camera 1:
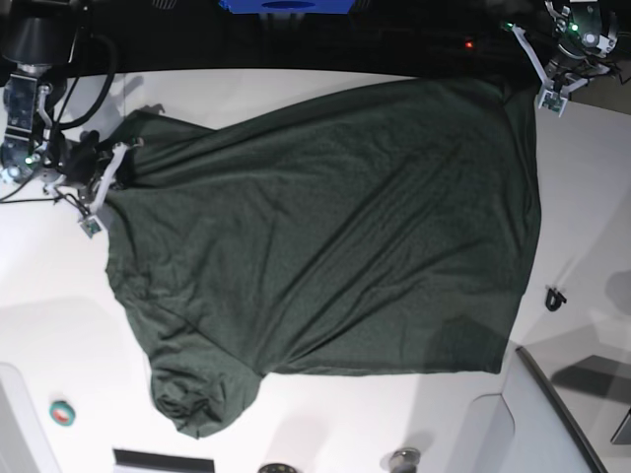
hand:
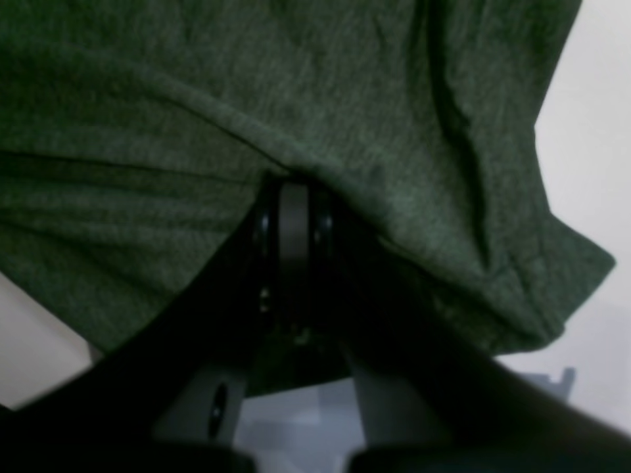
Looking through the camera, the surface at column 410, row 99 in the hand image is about 4 inches away.
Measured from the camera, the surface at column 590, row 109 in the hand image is 4 inches away.
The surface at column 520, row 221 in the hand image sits 4 inches from the camera.
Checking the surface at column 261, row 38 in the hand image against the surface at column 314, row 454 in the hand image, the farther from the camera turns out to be the surface at column 314, row 454 in the hand image.
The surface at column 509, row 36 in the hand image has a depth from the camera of 4 inches.
